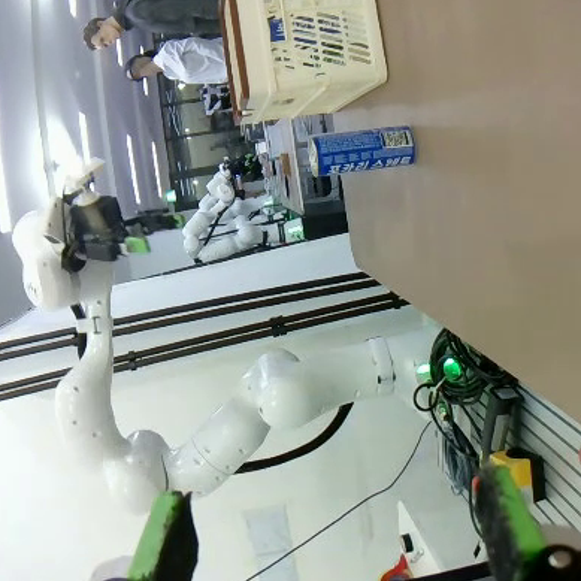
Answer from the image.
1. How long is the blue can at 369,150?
around 5.5 inches
